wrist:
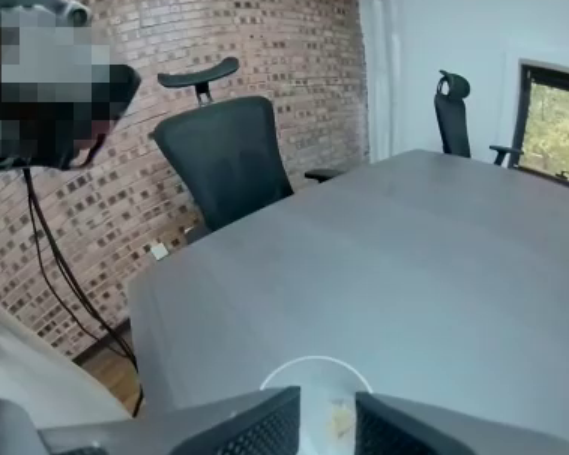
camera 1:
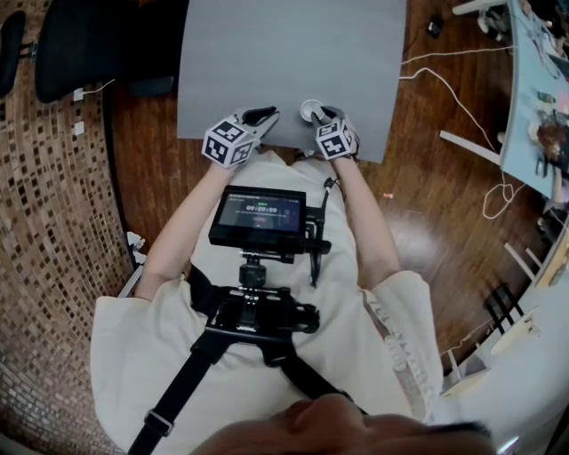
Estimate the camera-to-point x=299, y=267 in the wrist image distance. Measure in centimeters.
33.8
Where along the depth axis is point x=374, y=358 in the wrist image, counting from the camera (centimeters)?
17.8
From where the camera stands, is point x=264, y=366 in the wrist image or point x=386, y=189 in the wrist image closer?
point x=264, y=366 in the wrist image
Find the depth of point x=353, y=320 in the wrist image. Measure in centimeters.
22.6
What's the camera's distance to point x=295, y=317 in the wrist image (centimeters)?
25.3
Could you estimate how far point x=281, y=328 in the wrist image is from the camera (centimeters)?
24.4
